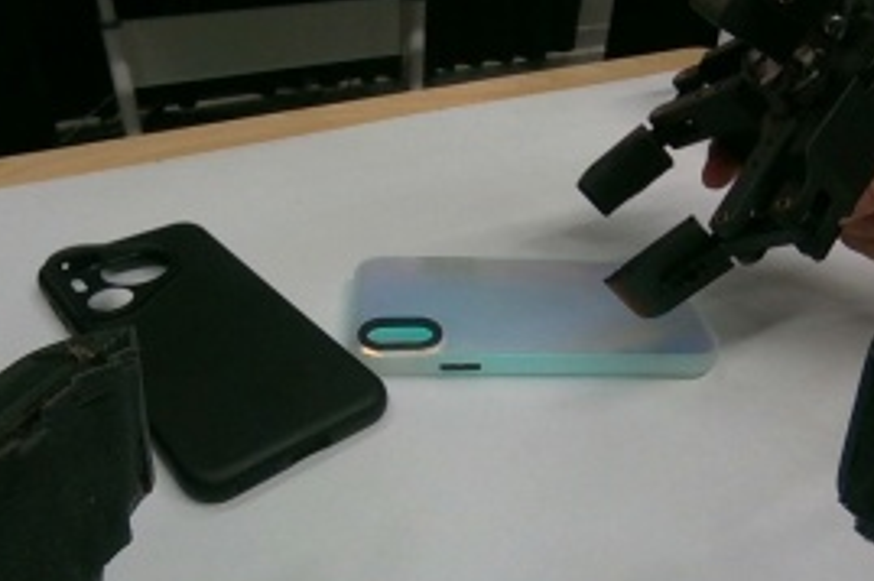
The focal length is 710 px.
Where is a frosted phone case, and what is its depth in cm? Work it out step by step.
Position in the image: (456, 316)
Edges: (355, 316), (696, 316)
Apparent span = 696 - 355 = 341 px
Physical span: about 14.3 cm
Distance from the camera = focal length * physical span / apparent span = 710 * 14.3 / 341 = 29.8 cm
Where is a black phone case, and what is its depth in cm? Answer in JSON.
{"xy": [258, 387], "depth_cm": 25.0}
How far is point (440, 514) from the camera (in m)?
0.22
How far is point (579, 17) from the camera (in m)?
2.65
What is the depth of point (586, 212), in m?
0.39
